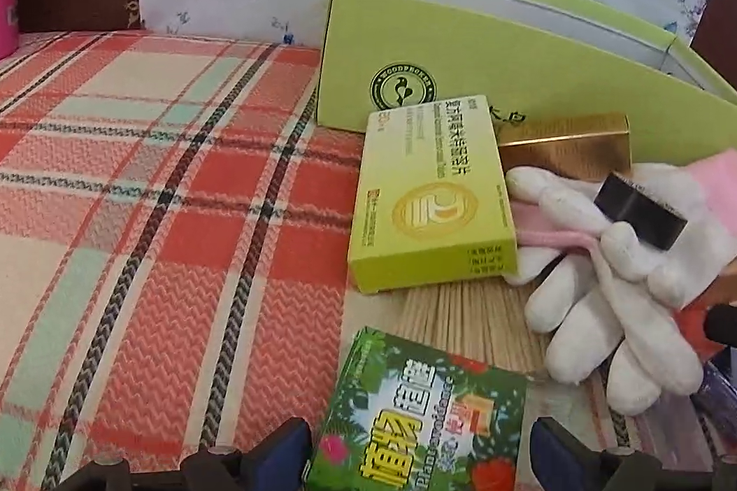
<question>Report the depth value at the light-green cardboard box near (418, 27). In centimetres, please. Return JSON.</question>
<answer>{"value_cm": 23.8}</answer>
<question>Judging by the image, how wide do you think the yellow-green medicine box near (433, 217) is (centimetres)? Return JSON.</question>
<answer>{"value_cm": 6.4}</answer>
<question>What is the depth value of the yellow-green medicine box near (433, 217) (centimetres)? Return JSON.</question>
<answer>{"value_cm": 20.5}</answer>
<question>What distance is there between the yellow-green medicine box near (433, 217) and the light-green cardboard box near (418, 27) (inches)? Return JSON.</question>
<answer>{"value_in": 4.4}</answer>
